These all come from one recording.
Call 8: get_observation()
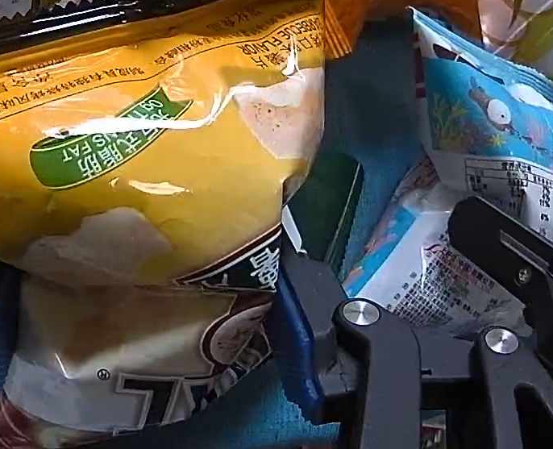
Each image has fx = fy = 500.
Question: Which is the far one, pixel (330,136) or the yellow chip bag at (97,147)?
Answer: pixel (330,136)

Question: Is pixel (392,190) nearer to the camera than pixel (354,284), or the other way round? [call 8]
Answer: pixel (354,284)

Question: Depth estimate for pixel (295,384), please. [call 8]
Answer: approximately 8.7 cm

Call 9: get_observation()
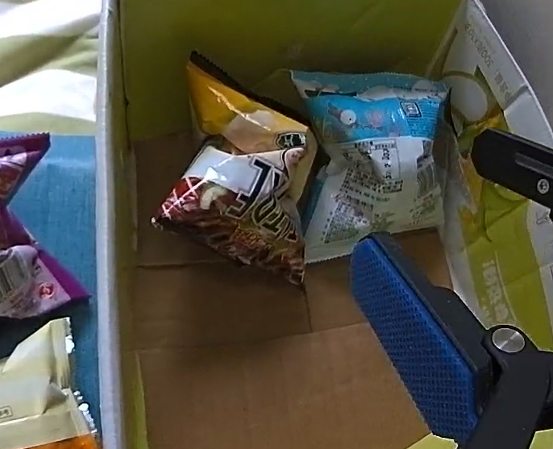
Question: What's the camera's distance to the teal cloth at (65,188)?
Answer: approximately 29.7 cm

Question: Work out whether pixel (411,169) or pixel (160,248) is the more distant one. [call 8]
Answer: pixel (411,169)

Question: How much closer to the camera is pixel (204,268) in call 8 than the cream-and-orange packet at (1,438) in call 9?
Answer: 10.7 cm

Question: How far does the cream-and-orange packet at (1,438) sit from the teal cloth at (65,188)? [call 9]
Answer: approximately 16.7 cm

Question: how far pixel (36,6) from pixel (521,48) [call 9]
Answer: approximately 84.6 cm

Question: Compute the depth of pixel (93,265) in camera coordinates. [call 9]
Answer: approximately 28.5 cm

